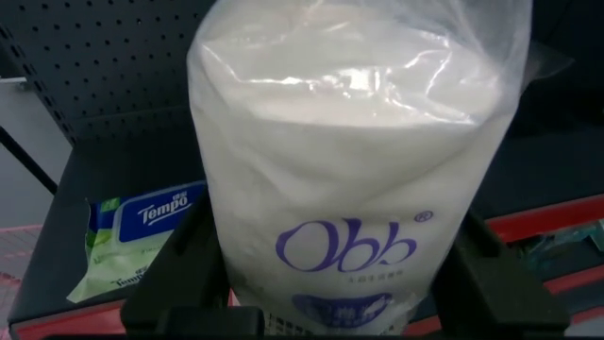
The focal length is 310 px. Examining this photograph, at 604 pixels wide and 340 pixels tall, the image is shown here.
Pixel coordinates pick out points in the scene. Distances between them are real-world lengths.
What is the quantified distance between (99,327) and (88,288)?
0.05m

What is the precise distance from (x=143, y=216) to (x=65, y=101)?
0.28 m

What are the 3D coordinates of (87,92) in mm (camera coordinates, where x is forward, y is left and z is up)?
(480, 331, 129)

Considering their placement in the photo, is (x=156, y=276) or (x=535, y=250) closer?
(x=156, y=276)

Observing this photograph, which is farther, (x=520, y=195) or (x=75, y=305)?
(x=520, y=195)

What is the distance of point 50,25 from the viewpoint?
0.41 meters

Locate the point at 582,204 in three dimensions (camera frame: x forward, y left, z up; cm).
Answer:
(45.2, -41.9, -4.4)

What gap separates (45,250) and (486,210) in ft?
1.91

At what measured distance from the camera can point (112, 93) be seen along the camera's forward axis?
49.2 cm

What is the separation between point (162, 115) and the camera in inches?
21.03

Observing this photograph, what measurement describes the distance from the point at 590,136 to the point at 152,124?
785 millimetres

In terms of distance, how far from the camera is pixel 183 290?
0.08m

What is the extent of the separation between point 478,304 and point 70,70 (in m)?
0.57

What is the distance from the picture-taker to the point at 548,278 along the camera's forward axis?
82.2 centimetres

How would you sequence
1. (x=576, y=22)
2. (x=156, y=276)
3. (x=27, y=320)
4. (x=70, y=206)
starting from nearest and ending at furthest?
(x=156, y=276) → (x=27, y=320) → (x=70, y=206) → (x=576, y=22)

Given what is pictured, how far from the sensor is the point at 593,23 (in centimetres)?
60.5

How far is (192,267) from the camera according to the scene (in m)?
0.09

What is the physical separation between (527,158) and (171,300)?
599mm

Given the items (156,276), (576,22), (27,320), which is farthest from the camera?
(576,22)

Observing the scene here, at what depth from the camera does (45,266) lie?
367 millimetres

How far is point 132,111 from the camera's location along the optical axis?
0.52 m

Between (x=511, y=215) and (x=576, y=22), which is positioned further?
(x=576, y=22)

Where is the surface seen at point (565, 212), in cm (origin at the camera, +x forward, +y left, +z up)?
(44.9, -39.1, -5.5)
